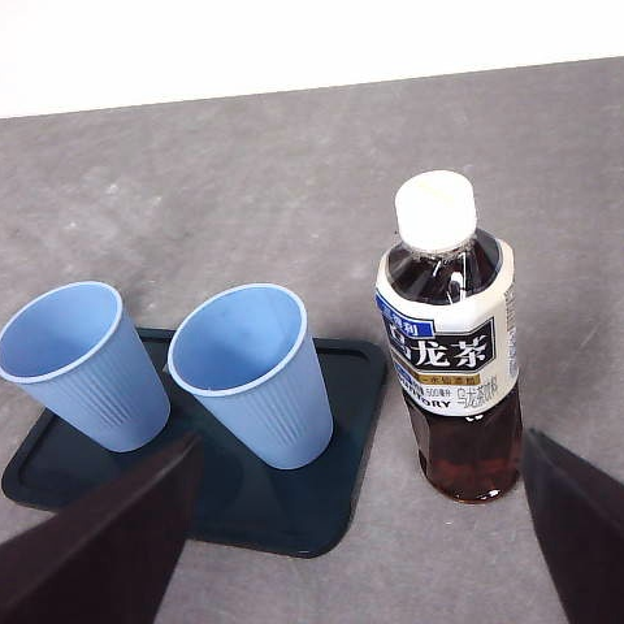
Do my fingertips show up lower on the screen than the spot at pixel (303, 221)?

Yes.

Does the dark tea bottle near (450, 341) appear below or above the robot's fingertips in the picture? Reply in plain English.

In the picture, the dark tea bottle near (450, 341) is above the robot's fingertips.

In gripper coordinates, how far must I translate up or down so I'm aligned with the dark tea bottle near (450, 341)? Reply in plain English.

It's 27 mm down.

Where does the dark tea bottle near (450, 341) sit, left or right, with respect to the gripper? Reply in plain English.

Right, as far as I can tell.

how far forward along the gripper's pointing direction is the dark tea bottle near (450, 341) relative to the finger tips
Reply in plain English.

About 116 mm.

